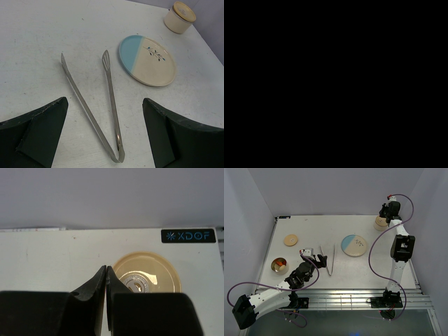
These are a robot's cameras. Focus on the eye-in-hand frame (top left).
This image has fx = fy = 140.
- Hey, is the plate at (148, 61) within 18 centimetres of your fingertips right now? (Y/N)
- N
